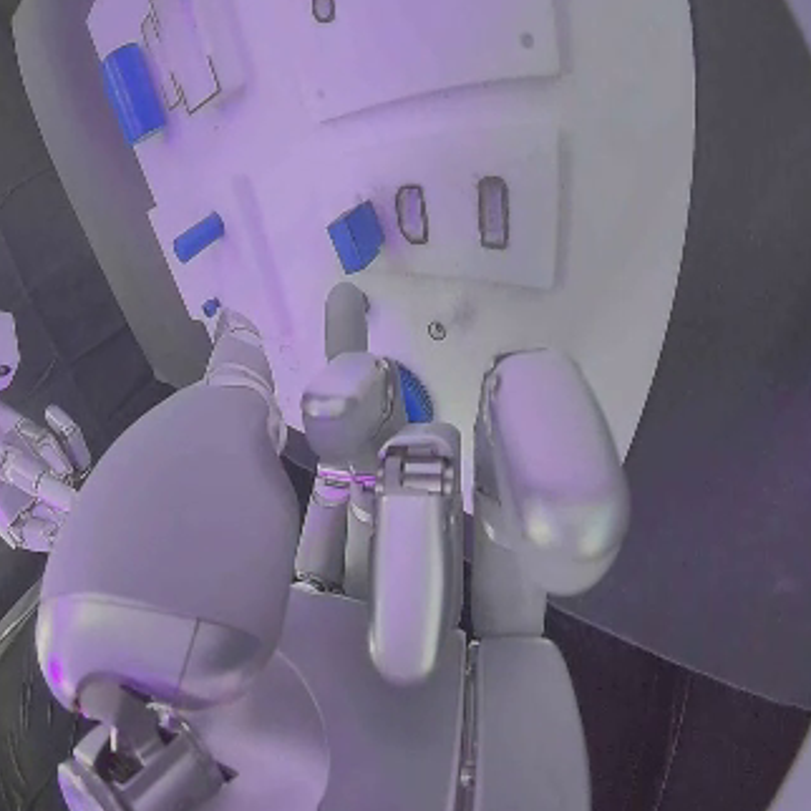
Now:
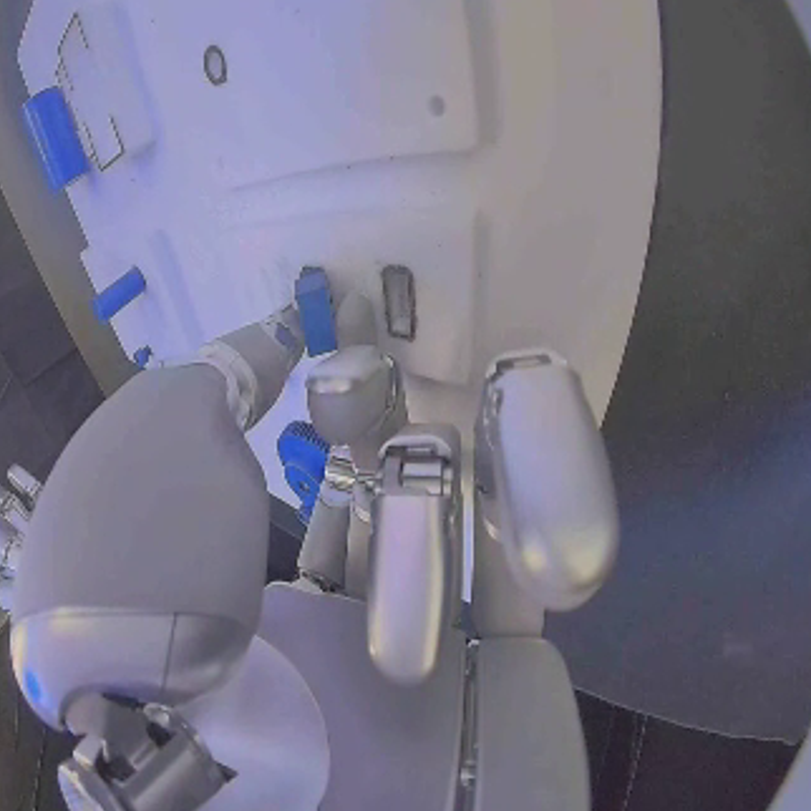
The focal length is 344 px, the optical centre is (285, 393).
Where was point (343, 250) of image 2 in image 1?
[441, 168]
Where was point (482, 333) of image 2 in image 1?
[564, 244]
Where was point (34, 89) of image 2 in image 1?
[107, 49]
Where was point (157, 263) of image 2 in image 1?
[238, 205]
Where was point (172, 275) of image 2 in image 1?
[252, 219]
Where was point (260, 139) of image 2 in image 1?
[365, 70]
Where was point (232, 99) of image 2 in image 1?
[338, 36]
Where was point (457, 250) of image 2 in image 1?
[544, 161]
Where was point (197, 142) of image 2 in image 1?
[296, 79]
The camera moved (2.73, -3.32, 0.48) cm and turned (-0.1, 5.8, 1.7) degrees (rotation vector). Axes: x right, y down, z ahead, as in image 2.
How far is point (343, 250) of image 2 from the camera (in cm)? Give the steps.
In image 1: (441, 168)
Lens distortion: too large to triangulate
Depth by eye ≈ 12.0 cm
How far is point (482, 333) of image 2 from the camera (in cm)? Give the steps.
In image 1: (564, 244)
Lens distortion: too large to triangulate
Depth by eye ≈ 10.9 cm
